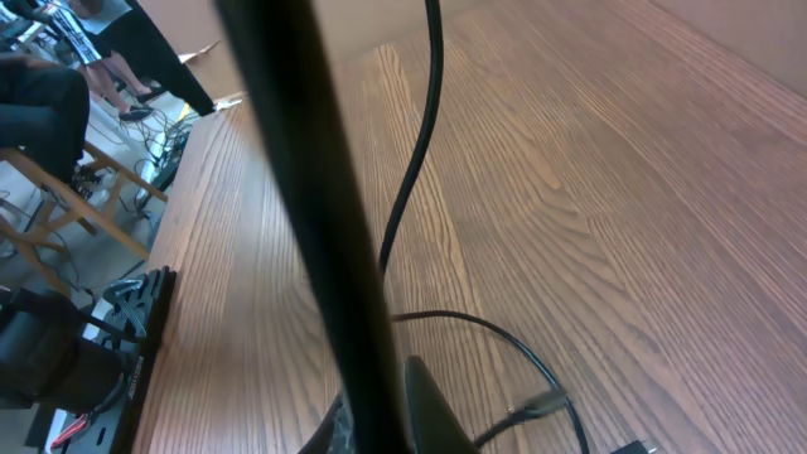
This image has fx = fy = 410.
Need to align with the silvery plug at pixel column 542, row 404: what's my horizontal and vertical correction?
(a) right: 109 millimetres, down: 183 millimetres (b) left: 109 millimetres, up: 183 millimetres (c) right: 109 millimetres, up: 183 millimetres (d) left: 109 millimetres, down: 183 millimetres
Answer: a
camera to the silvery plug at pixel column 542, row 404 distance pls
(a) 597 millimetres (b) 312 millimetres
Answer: b
